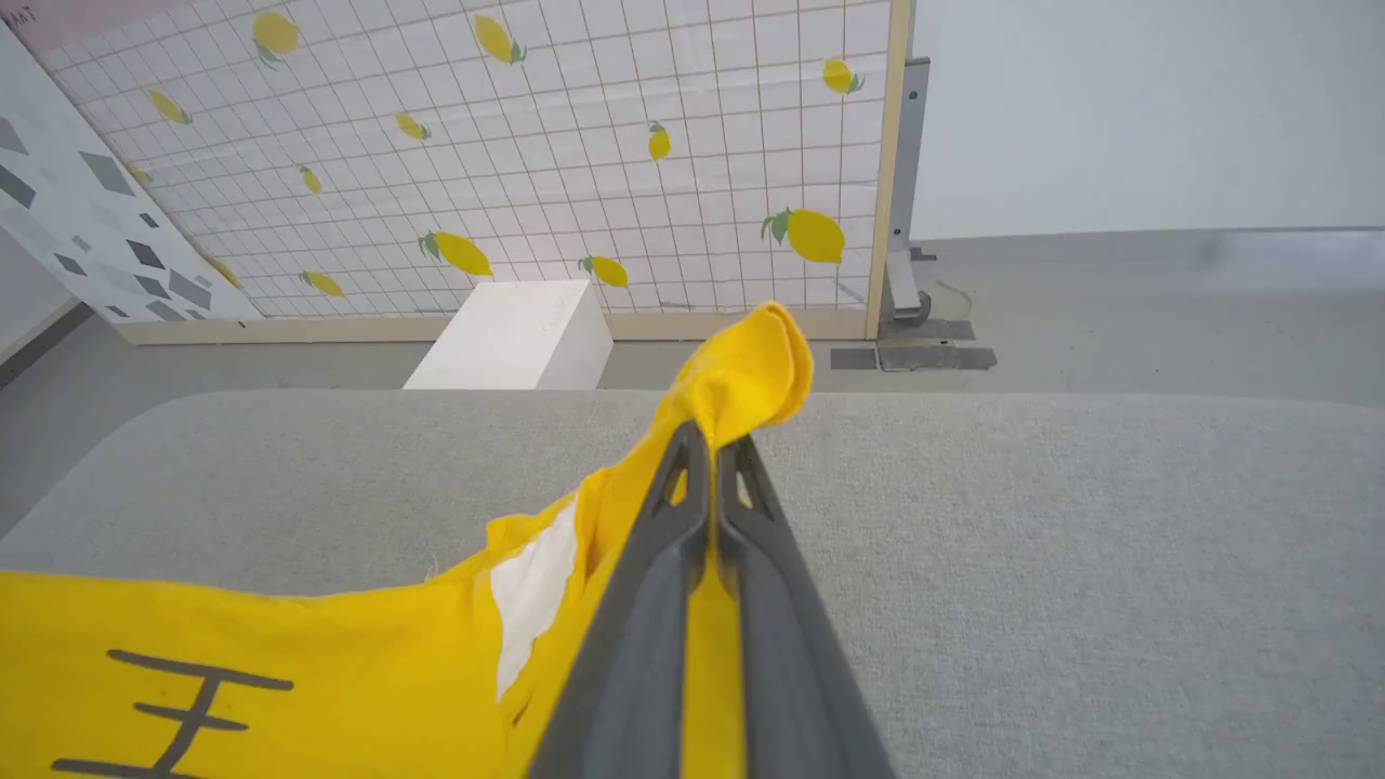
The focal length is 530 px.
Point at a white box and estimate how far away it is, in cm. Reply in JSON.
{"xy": [526, 337], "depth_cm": 80.5}
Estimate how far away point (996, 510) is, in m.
0.269
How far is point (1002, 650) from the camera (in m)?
0.220
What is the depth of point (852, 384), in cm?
81.2
